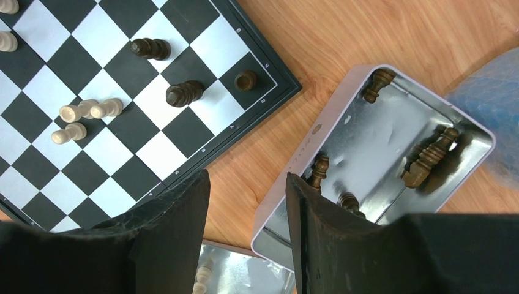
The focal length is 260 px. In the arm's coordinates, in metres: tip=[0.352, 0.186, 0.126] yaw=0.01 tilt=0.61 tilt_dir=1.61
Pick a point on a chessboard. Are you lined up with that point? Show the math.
Chessboard: pixel (73, 183)
Going straight down, the gripper lands at: (254, 134)
Offset right in the image ≈ -0.180 m
Offset up in the image ≈ -0.047 m
Image right, in the arm's axes = (cos(yaw), sin(yaw)) = (cos(0.01), sin(0.01)) = (1.000, 0.010)
Image up, in the arm's axes = (-sin(yaw), cos(yaw)) = (-0.010, 1.000)
Move = offset right · image right + offset up · image up = -0.180 · (1.000, 0.010) + (-0.047) · (-0.010, 1.000) = (-0.180, -0.049) m
Target = tip + move = (0.352, 0.186) + (-0.180, -0.049) = (0.172, 0.137) m
Distance to move = √((-0.180)² + (-0.049)²) = 0.187 m
Lined up (within 0.02 m)? 0.187 ≥ 0.02, so no
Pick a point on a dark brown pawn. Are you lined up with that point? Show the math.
Dark brown pawn: pixel (184, 93)
Going straight down, the gripper lands at: (254, 134)
Offset right in the image ≈ -0.046 m
Offset up in the image ≈ 0.043 m
Image right, in the arm's axes = (cos(yaw), sin(yaw)) = (cos(0.01), sin(0.01)) = (1.000, 0.010)
Image up, in the arm's axes = (-sin(yaw), cos(yaw)) = (-0.010, 1.000)
Move = offset right · image right + offset up · image up = -0.046 · (1.000, 0.010) + 0.043 · (-0.010, 1.000) = (-0.046, 0.043) m
Target = tip + move = (0.352, 0.186) + (-0.046, 0.043) = (0.306, 0.229) m
Distance to move = √((-0.046)² + 0.043²) = 0.063 m
Lined up (within 0.02 m)? 0.063 ≥ 0.02, so no
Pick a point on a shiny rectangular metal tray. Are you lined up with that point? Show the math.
Shiny rectangular metal tray: pixel (366, 134)
Going straight down, the gripper lands at: (254, 134)
Offset right in the image ≈ 0.107 m
Offset up in the image ≈ 0.001 m
Image right, in the arm's axes = (cos(yaw), sin(yaw)) = (cos(0.01), sin(0.01)) = (1.000, 0.010)
Image up, in the arm's axes = (-sin(yaw), cos(yaw)) = (-0.010, 1.000)
Move = offset right · image right + offset up · image up = 0.107 · (1.000, 0.010) + 0.001 · (-0.010, 1.000) = (0.107, 0.002) m
Target = tip + move = (0.352, 0.186) + (0.107, 0.002) = (0.459, 0.188) m
Distance to move = √(0.107² + 0.002²) = 0.107 m
Lined up (within 0.02 m)? 0.107 ≥ 0.02, so no
